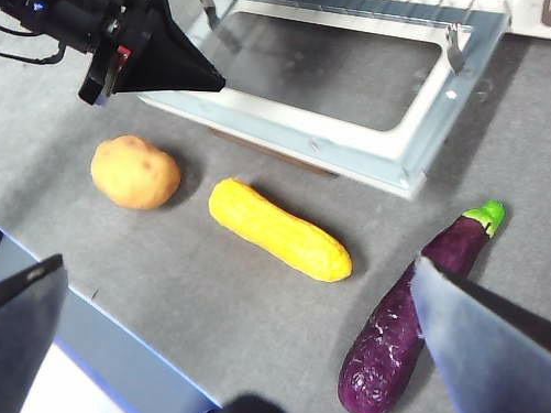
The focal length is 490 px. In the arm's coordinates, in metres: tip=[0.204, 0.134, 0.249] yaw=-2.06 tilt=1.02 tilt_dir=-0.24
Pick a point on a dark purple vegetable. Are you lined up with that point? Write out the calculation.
Dark purple vegetable: pixel (381, 359)
Where the gripper would land, going straight down: (365, 401)
Error right in the picture ≈ 0.013 m
Error up in the picture ≈ 0.020 m
Picture right, in the arm's axes = (cos(yaw), sin(yaw)) = (cos(-2.06), sin(-2.06)) = (-0.470, -0.883)
Picture up, in the arm's axes = (-sin(yaw), cos(yaw)) = (0.883, -0.470)
Move = error right * picture right + error up * picture up = 0.013 * (-0.470, -0.883) + 0.020 * (0.883, -0.470) = (0.012, -0.021) m
Target = tip + move = (0.204, 0.134) + (0.012, -0.021) = (0.216, 0.113) m
Distance to move = sqrt(0.012^2 + (-0.021)^2) = 0.024 m
Lined up (within 0.02 m)? 0.024 >= 0.02, so no
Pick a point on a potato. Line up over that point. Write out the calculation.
Potato: pixel (136, 173)
Where the gripper would land, going straight down: (365, 401)
Error right in the picture ≈ -0.170 m
Error up in the picture ≈ 0.188 m
Picture right, in the arm's axes = (cos(yaw), sin(yaw)) = (cos(-2.06), sin(-2.06)) = (-0.470, -0.883)
Picture up, in the arm's axes = (-sin(yaw), cos(yaw)) = (0.883, -0.470)
Move = error right * picture right + error up * picture up = -0.170 * (-0.470, -0.883) + 0.188 * (0.883, -0.470) = (0.246, 0.062) m
Target = tip + move = (0.204, 0.134) + (0.246, 0.062) = (0.450, 0.196) m
Distance to move = sqrt(0.246^2 + 0.062^2) = 0.254 m
Lined up to begin with (within 0.02 m)? 0.254 >= 0.02, so no
